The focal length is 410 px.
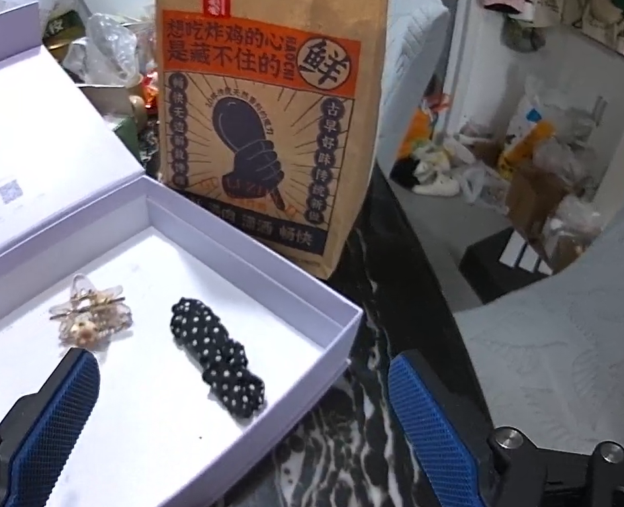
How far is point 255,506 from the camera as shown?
0.653ft

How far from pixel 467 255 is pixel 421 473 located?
4.073 feet

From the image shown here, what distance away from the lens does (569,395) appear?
543 mm

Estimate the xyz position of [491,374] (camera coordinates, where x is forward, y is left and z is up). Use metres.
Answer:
(0.582, -0.290, -0.190)

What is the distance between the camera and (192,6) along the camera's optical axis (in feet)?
0.72

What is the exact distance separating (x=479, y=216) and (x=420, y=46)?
137.9cm

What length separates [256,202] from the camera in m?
0.30

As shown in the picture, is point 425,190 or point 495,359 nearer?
point 495,359

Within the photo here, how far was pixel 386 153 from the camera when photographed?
0.59 m

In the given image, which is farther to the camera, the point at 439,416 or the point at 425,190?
the point at 425,190

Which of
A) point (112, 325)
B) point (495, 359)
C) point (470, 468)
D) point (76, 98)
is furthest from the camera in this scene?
point (495, 359)

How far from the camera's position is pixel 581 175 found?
1454 mm

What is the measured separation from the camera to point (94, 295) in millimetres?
250

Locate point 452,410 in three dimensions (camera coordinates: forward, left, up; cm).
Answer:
(7.8, -3.1, -3.3)

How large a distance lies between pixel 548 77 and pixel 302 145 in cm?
209.3

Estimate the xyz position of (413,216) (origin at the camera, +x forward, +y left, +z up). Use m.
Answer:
(1.653, -0.425, 0.150)

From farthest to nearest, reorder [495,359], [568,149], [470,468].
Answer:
[568,149]
[495,359]
[470,468]

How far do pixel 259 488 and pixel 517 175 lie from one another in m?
1.79

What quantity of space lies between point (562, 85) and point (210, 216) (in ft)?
7.11

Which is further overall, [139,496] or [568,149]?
[568,149]

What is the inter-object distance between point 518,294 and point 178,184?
63.9cm

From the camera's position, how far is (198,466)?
0.21 m

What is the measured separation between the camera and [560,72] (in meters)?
1.70
